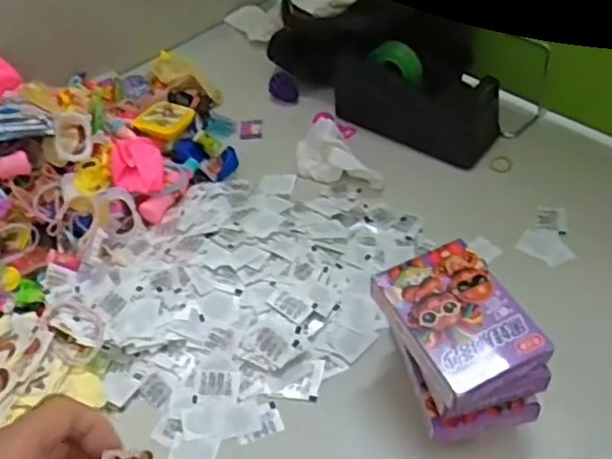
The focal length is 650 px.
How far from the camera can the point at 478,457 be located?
1.342ft

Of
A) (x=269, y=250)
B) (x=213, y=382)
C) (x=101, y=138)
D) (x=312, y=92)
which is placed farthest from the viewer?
(x=312, y=92)

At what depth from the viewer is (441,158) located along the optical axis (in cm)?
59.6

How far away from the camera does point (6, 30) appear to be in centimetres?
70.3

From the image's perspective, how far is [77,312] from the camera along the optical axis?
1.614 ft

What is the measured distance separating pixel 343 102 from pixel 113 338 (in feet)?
1.048

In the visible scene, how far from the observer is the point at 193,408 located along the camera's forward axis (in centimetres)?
44.8

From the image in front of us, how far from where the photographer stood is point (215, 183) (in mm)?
577

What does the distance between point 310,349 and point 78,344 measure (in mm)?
171

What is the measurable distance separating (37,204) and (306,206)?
225mm

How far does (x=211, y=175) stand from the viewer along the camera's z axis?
1.931 ft

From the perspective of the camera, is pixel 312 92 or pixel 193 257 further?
pixel 312 92

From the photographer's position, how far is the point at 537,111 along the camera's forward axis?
617 mm

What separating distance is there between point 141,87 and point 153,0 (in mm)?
152

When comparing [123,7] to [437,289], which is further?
[123,7]

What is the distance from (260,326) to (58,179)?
0.231 meters

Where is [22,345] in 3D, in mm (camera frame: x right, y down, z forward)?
(-207, 84, 472)

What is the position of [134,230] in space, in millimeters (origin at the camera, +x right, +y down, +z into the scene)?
(-145, 1, 548)

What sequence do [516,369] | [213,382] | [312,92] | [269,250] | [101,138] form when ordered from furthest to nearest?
[312,92], [101,138], [269,250], [213,382], [516,369]

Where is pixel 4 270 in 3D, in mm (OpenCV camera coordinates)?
(-248, 33, 532)

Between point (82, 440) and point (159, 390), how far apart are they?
14.1 centimetres

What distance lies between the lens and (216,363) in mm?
460

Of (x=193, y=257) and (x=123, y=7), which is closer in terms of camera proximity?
(x=193, y=257)
